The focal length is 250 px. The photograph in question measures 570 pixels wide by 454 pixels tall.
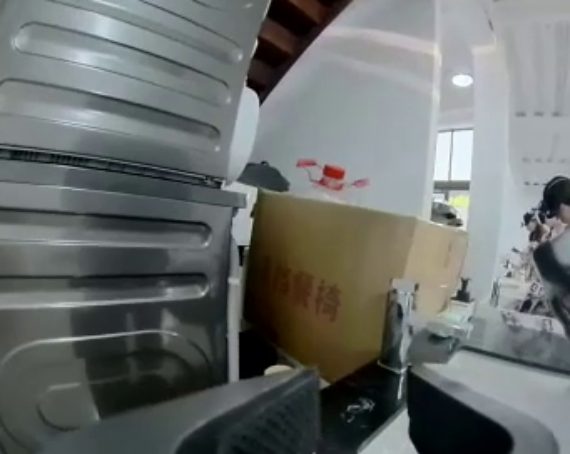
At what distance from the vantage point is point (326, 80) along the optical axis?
1478 mm

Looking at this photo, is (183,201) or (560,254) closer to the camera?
(560,254)

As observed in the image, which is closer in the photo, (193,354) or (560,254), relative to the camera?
(560,254)

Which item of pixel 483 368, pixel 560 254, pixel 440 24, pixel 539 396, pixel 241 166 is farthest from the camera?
pixel 440 24

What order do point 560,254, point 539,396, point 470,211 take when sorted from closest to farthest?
1. point 560,254
2. point 539,396
3. point 470,211

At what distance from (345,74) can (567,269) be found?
159.8 cm

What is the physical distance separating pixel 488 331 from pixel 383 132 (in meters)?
0.99

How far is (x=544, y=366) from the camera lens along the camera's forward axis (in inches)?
11.80

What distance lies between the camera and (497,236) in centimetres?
127.0

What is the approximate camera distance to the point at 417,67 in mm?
1000

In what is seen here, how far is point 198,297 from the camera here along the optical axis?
0.49 m

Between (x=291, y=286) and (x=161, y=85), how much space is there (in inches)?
20.85

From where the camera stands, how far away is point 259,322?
2.660 ft

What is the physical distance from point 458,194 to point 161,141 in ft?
13.38

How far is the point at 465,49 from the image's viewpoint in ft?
4.70

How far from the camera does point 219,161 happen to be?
49.9 cm

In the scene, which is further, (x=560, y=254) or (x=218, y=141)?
(x=218, y=141)

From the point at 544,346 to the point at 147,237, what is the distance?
91.2cm

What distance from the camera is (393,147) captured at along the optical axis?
107.6 cm

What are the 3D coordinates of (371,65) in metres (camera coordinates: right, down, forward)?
(0.421, -0.901, 1.213)

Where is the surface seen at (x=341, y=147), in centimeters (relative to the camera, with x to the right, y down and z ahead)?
(29.3, -43.8, 133.0)

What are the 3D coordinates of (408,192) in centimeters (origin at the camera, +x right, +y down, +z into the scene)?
(52.6, -15.9, 99.9)

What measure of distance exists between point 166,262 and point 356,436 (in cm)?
40.3
